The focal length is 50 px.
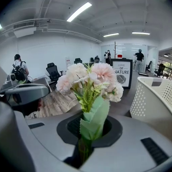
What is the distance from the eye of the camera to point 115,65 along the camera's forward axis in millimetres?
283

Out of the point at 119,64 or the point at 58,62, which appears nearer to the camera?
the point at 119,64

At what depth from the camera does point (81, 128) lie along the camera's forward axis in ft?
0.223

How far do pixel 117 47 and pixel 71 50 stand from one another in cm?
389.4

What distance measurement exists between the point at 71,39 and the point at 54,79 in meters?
2.977

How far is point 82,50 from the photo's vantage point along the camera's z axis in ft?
11.378

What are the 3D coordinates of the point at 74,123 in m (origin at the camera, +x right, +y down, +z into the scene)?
(-0.018, 0.053, 0.064)

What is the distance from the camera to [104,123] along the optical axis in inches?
2.55

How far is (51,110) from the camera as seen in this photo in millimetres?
1188

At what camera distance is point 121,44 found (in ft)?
9.526

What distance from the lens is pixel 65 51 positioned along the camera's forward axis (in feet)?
9.056

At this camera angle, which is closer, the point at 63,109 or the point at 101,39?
the point at 63,109

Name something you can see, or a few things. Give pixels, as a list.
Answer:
- white perforated basket [166, 100]

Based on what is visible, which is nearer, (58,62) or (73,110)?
(73,110)

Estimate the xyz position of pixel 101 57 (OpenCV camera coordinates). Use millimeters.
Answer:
(1631, -3036, 4739)

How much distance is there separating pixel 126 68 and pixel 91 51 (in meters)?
4.804

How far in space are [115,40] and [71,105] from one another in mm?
5717

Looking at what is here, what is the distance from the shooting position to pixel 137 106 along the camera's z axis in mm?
108
